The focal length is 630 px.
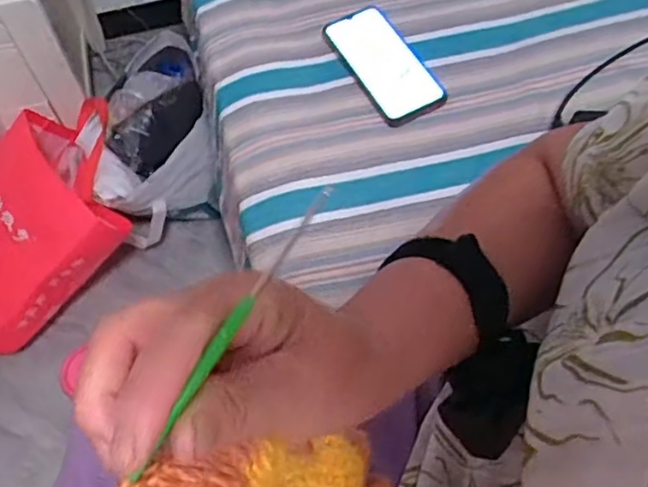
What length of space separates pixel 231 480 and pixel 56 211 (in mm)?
834

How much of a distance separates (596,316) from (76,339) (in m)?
1.023

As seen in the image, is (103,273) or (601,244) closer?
(601,244)

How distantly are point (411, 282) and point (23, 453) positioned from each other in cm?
97.6

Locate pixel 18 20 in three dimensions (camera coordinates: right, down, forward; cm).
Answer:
(-45.3, -33.0, 88.4)

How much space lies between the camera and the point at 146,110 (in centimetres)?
100.0

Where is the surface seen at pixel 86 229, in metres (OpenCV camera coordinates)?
(-0.378, -0.022, 0.978)

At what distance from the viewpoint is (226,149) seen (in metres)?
0.728

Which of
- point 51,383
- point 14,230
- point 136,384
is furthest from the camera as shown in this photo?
point 51,383

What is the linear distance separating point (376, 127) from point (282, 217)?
152mm

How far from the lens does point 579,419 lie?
26.6cm

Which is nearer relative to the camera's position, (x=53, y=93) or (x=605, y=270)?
(x=605, y=270)

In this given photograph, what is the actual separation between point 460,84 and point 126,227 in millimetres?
586

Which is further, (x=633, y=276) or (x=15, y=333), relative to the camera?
(x=15, y=333)

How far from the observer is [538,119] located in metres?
0.759

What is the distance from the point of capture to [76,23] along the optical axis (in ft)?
4.369

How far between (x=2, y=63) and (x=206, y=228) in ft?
1.528

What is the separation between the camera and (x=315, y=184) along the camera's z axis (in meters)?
0.686

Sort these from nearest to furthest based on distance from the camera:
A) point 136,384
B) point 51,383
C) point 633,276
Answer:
point 136,384 → point 633,276 → point 51,383

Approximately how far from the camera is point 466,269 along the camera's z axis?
339 millimetres

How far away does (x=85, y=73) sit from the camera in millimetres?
1395

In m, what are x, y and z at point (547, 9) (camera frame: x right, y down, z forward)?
(0.296, -0.312, 0.850)

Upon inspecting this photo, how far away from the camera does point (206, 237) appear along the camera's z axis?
3.995ft
